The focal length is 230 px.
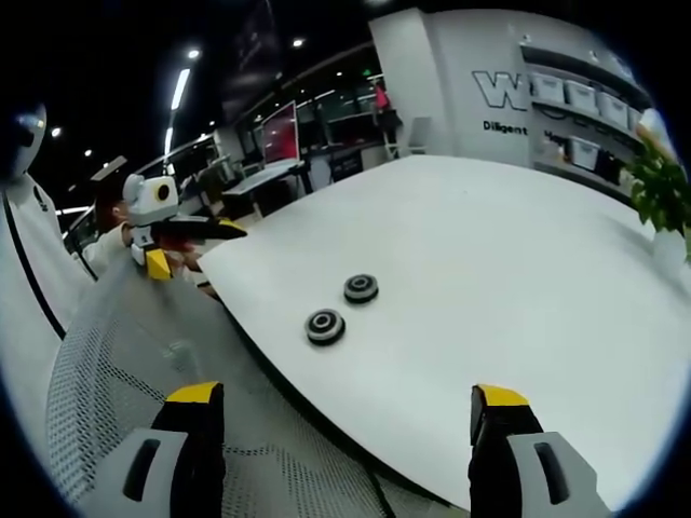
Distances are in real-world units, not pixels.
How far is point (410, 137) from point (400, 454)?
2647 millimetres

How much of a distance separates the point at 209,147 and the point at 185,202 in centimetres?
135.3

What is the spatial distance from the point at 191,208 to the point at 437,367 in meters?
3.84

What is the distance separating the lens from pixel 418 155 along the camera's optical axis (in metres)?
1.10

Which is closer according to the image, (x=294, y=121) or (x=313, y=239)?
(x=313, y=239)

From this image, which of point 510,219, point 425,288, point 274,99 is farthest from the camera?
point 274,99

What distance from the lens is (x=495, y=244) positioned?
32.9 centimetres

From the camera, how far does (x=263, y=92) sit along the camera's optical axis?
3.07m

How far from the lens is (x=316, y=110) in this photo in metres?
3.05

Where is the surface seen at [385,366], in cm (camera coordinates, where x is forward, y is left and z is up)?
(20.6, -3.6, -8.9)

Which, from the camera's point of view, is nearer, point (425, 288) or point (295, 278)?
point (425, 288)

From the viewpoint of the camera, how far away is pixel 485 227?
378 millimetres

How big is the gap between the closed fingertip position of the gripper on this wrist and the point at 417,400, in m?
0.09

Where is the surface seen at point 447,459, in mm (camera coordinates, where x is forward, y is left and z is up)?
(120, -76, -142)

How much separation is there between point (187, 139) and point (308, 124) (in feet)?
8.68

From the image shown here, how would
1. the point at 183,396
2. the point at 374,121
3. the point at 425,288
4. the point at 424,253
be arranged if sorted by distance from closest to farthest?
the point at 183,396
the point at 425,288
the point at 424,253
the point at 374,121

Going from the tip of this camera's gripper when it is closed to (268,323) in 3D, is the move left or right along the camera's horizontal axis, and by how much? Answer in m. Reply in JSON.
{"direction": "left", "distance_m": 0.110}

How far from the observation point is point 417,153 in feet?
7.04

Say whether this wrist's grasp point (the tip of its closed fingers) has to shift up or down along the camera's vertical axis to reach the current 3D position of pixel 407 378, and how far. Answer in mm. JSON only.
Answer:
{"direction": "down", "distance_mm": 34}

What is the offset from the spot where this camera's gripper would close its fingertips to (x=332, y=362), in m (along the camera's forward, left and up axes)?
(0.096, 0.021, -0.028)

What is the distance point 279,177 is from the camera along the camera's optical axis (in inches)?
27.58

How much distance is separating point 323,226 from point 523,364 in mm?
453

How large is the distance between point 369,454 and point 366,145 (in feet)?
8.45

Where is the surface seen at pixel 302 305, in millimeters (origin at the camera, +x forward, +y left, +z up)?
(299, 61, -42)

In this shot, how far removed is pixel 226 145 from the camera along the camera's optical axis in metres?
3.40

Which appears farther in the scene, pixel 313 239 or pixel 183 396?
pixel 313 239

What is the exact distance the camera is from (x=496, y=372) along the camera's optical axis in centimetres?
16.8
